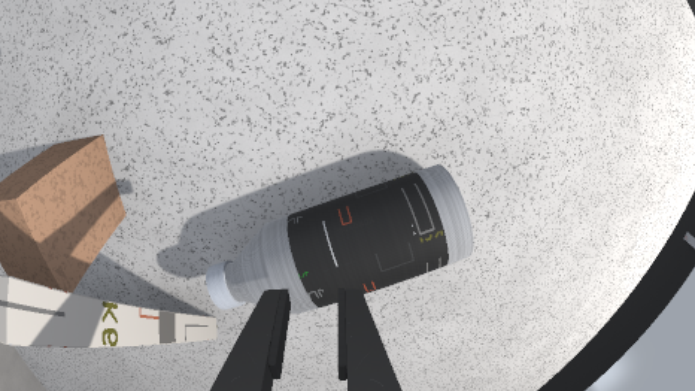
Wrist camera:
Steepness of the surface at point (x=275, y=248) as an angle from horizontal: 61 degrees
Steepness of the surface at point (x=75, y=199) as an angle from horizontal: 90 degrees
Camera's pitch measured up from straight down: 29 degrees
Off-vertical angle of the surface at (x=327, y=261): 59 degrees
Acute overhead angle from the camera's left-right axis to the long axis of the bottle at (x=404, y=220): 17 degrees
